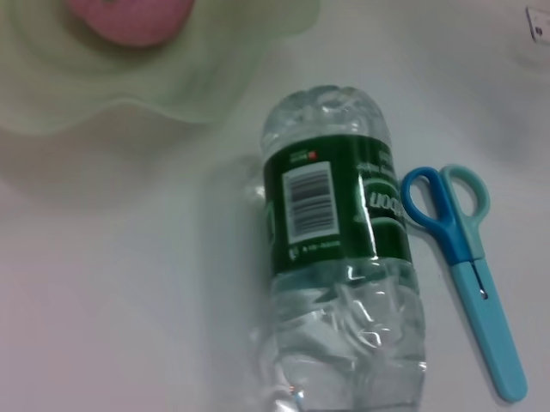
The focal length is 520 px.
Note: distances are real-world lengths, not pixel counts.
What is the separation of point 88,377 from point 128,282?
0.042 metres

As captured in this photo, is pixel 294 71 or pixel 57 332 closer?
pixel 57 332

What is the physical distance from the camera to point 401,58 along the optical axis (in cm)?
32.5

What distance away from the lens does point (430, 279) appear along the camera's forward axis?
10.60 inches

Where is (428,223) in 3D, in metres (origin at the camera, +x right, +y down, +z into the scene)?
(0.083, 0.008, 0.275)

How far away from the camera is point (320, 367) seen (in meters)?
0.173

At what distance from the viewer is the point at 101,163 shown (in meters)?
0.255

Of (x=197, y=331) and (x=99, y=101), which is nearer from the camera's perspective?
(x=197, y=331)

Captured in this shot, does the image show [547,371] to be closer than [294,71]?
Yes

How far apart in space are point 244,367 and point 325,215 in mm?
86

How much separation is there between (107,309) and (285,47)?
0.586 ft

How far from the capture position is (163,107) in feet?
0.894

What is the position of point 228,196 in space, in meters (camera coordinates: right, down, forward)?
(-0.021, -0.006, 0.263)

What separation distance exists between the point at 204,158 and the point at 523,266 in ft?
0.590

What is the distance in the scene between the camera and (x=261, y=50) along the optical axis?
0.237 meters

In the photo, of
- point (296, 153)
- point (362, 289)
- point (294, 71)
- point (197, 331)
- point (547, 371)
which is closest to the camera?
point (362, 289)

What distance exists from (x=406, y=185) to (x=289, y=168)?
101mm

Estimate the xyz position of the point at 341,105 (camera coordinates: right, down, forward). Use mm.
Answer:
(29, -41, 208)

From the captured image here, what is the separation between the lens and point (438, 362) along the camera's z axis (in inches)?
9.93

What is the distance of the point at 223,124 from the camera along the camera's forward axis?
0.279m

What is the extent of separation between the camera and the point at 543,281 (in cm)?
28.3

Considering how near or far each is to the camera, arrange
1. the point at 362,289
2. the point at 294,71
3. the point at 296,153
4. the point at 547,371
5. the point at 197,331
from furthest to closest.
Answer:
the point at 294,71 → the point at 547,371 → the point at 197,331 → the point at 296,153 → the point at 362,289

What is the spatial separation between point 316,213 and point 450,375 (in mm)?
119
